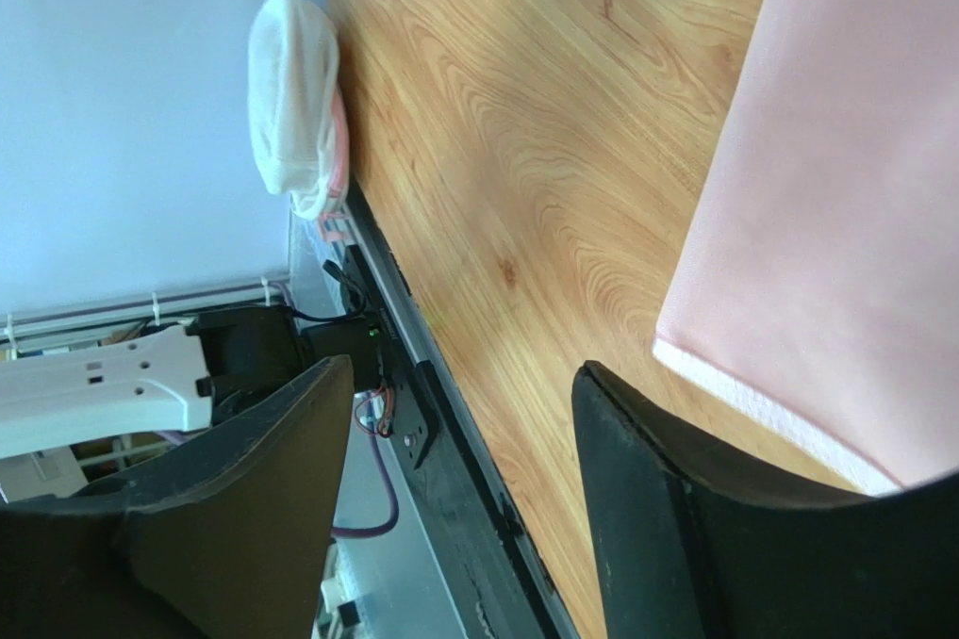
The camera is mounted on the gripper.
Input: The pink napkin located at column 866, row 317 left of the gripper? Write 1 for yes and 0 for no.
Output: 0
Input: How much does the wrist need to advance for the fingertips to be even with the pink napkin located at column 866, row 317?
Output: 1.8 cm more.
